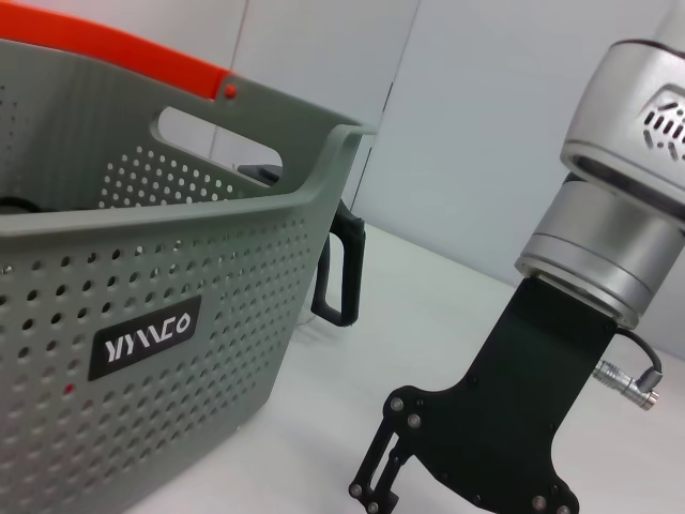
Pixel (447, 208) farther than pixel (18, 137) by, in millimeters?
517 mm
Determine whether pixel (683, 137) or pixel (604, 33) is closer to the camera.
Pixel (683, 137)
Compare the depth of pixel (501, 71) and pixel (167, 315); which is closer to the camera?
Pixel (167, 315)
